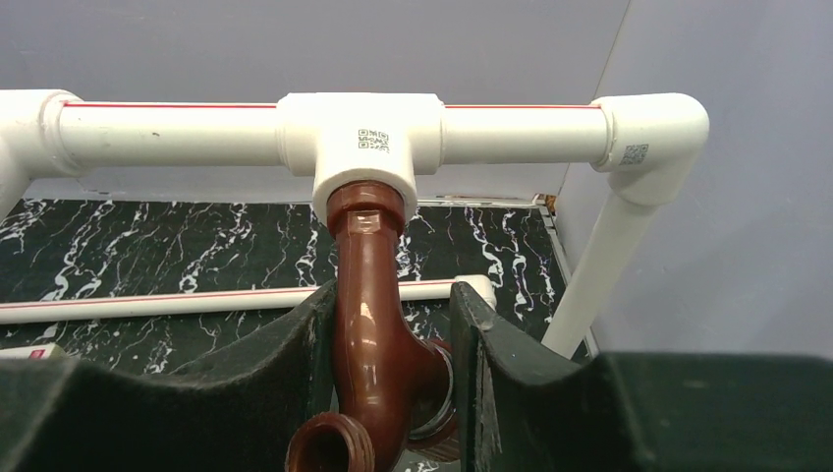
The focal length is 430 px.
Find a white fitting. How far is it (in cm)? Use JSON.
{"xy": [493, 135], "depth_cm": 17.5}
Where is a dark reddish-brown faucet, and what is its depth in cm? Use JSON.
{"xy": [391, 369], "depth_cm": 11.1}
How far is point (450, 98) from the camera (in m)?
0.62
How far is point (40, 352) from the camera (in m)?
0.46
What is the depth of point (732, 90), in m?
0.36
